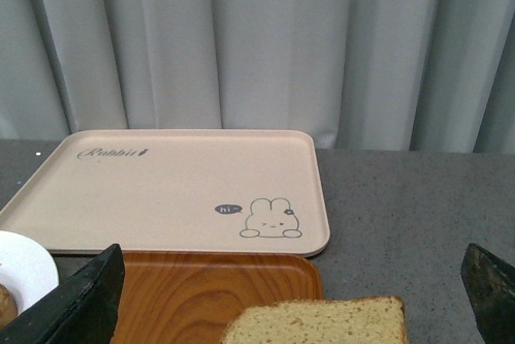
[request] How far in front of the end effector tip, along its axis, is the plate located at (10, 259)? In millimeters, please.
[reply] 218 mm
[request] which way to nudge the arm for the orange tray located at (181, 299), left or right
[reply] left
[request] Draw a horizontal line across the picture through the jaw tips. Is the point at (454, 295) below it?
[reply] yes
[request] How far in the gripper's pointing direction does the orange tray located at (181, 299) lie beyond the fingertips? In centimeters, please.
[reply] 18.9 cm
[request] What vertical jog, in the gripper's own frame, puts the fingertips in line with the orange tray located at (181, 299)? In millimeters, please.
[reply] down: 230 mm
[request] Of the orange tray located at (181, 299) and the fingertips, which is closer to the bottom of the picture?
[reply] the orange tray located at (181, 299)
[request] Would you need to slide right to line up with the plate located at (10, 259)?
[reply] no
